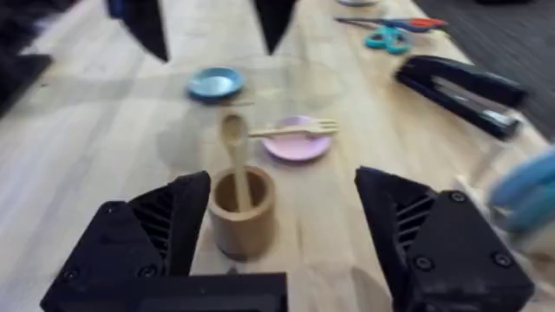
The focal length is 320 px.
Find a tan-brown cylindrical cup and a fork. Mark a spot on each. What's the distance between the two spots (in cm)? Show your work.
Tan-brown cylindrical cup: at (244, 229), depth: about 25.4 cm
Fork: at (323, 126), depth: about 38.7 cm
Difference across the image: about 12.3 cm
Depth difference = 38.7 - 25.4 = 13.3 cm
Straight-line distance = sqrt(difference across the image^2 + depth difference^2) = sqrt(12.3^2 + 13.3^2) = 18.1 cm
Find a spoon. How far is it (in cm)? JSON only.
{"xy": [234, 124], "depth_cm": 25.8}
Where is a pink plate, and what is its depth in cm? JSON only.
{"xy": [297, 147], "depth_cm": 36.1}
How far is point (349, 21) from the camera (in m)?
0.59
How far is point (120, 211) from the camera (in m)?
0.14
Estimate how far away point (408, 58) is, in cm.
46.5
